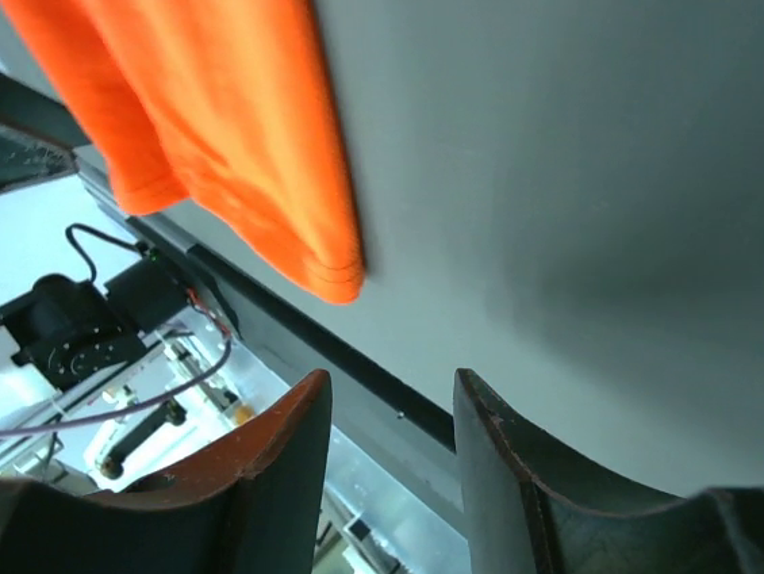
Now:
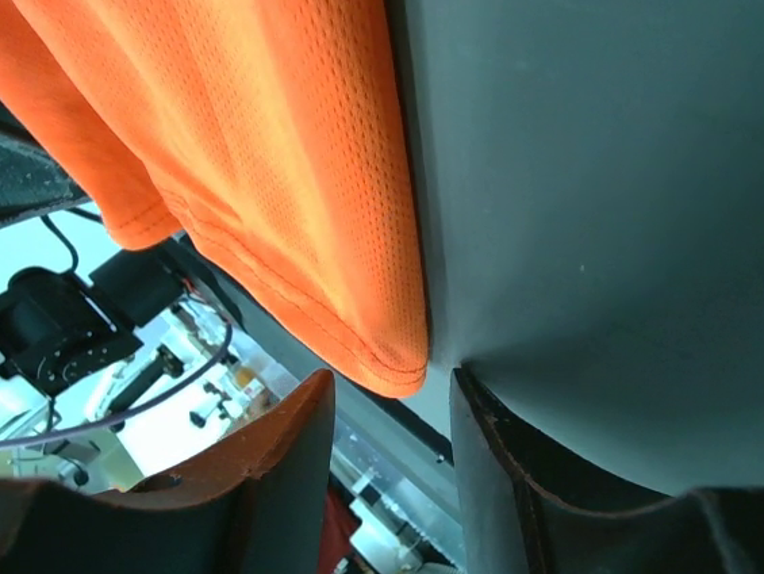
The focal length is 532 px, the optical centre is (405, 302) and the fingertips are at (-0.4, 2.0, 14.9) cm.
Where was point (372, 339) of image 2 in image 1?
[316, 245]
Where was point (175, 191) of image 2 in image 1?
[180, 153]
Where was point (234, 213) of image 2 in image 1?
[224, 161]
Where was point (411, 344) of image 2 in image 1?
[341, 243]
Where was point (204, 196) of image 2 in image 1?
[202, 149]
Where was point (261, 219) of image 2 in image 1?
[244, 159]
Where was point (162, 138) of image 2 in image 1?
[174, 99]
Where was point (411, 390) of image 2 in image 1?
[349, 293]
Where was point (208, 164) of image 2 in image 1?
[207, 116]
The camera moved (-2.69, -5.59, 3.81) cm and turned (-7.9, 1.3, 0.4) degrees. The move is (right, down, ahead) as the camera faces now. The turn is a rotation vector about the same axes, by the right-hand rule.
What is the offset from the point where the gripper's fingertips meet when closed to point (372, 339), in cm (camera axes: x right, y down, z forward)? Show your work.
Same point in image 1: (316, 245)
Lens distortion: small
Corrected for the turn = (316, 245) rotated by (7.9, -1.3, -0.4) degrees = (300, 169)
Disparity in y = 169 - 339 = -170 px
Pixels from centre = 169 - 302 = -133 px
Depth = (focal length * move down - pixels from centre * move ahead) / disparity = (532 * (-5.59) - (-133) * 3.81) / (-170) = (-2973.88 - (-506.73)) / (-170) = -2467.15 / (-170) = 14.5 cm
Right of the camera = (x - centre x) * depth / focal length = (372 - 405) * 14.5 / 532 = -0.9 cm
Down from the camera = (y - centre y) * depth / focal length = (339 - 302) * 14.5 / 532 = 1.0 cm
From the fingertips = (right, down, depth) - fingertips = (-0.9, 1.0, 14.5) - (-0.4, 2.0, 14.9) = (-0.5, -1.0, -0.4) cm
Between the fingers? maybe
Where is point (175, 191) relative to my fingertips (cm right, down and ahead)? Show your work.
Same point in image 1: (180, 153)
Lens distortion: small
Corrected for the turn = (180, 153) rotated by (7.9, -1.3, -0.4) degrees = (152, 70)
Disparity in y = 70 - 191 = -121 px
Pixels from centre = 70 - 302 = -232 px
Depth = (focal length * move down - pixels from centre * move ahead) / disparity = (532 * (-5.59) - (-232) * 3.81) / (-121) = (-2973.88 - (-883.92)) / (-121) = -2089.96 / (-121) = 17.3 cm
Right of the camera = (x - centre x) * depth / focal length = (175 - 405) * 17.3 / 532 = -7.5 cm
Down from the camera = (y - centre y) * depth / focal length = (191 - 302) * 17.3 / 532 = -3.6 cm
From the fingertips = (right, down, depth) - fingertips = (-7.5, -3.6, 17.3) - (-0.4, 2.0, 14.9) = (-7.1, -5.6, 2.4) cm
Between the fingers? no
